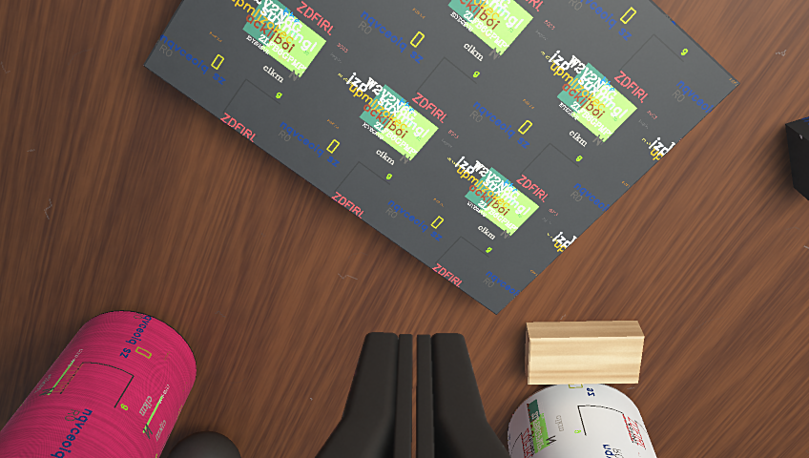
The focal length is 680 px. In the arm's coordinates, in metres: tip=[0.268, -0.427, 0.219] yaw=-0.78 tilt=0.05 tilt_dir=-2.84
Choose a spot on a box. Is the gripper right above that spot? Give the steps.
Box: pixel (452, 113)
Spot straight below the gripper: (426, 86)
Gap right in the picture ≈ 0.011 m
Gap up in the picture ≈ -0.011 m
Picture right, in the arm's axes = (cos(yaw), sin(yaw)) = (cos(-0.78), sin(-0.78)) = (0.711, -0.703)
Picture up, in the arm's axes = (-sin(yaw), cos(yaw)) = (0.703, 0.711)
Move = gap right × picture right + gap up × picture up = 0.011 × (0.711, -0.703) + (-0.011) × (0.703, 0.711) = (0.000, -0.016) m
Target = tip + move = (0.268, -0.427) + (0.000, -0.016) = (0.268, -0.443) m
Length of the move = √(0.000² + (-0.016)²) = 0.016 m
Lined up (within 0.02 m)? 0.016 < 0.02, so yes
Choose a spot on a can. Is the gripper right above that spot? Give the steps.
Can: pixel (106, 393)
Spot straight below the gripper: (426, 86)
Gap right in the picture ≈ -0.140 m
Gap up in the picture ≈ -0.129 m
Picture right, in the arm's axes = (cos(yaw), sin(yaw)) = (cos(-0.78), sin(-0.78)) = (0.711, -0.703)
Picture up, in the arm's axes = (-sin(yaw), cos(yaw)) = (0.703, 0.711)
Move = gap right × picture right + gap up × picture up = -0.140 × (0.711, -0.703) + (-0.129) × (0.703, 0.711) = (-0.190, 0.007) m
Target = tip + move = (0.268, -0.427) + (-0.190, 0.007) = (0.078, -0.420) m
Length of the move = √((-0.190)² + 0.007²) = 0.190 m
Lined up (within 0.02 m)? 0.190 ≥ 0.02, so no
